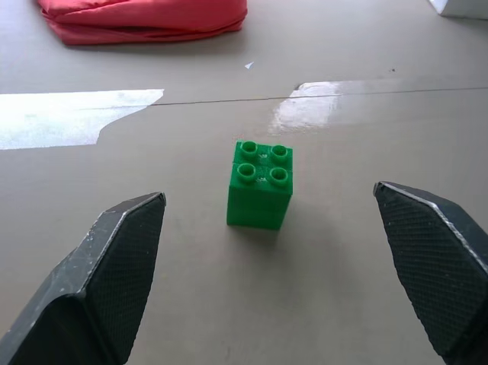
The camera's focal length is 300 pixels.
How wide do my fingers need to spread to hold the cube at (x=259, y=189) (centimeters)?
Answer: approx. 2.9 cm
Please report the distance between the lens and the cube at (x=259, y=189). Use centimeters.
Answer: approx. 13.9 cm
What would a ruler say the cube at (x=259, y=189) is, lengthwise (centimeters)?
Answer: approx. 4.4 cm
